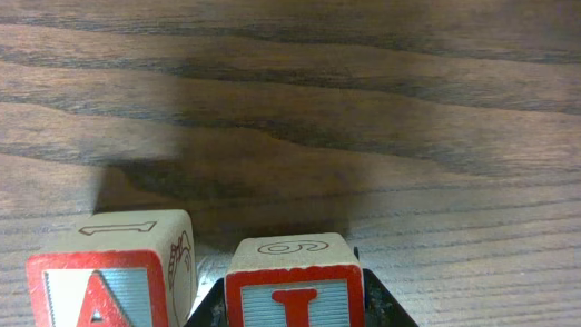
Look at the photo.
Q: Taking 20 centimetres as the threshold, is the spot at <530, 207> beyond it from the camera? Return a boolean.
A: false
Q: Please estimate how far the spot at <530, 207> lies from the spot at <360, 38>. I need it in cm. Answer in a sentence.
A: I get 7.5 centimetres.
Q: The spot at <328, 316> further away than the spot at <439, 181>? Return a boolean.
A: false
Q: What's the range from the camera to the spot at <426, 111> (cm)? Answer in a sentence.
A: It's roughly 10.7 centimetres from the lens.
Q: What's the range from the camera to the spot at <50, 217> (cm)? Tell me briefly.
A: Somewhere near 10.5 centimetres.
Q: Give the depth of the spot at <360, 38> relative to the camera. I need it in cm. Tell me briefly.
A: Roughly 10.2 centimetres from the viewpoint.
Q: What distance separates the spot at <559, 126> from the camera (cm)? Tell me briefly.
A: 11.0 centimetres.
